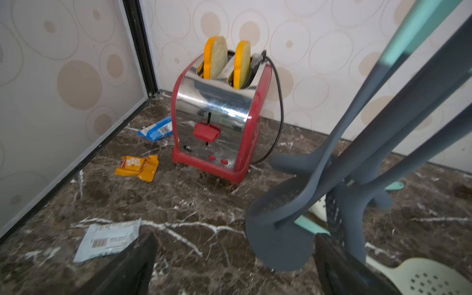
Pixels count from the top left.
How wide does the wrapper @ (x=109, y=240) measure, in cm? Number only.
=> 4.9
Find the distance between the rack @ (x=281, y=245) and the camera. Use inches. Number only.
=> 12.3
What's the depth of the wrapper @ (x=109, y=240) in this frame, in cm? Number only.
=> 27.3
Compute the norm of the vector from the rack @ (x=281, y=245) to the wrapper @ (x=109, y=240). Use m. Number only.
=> 0.299
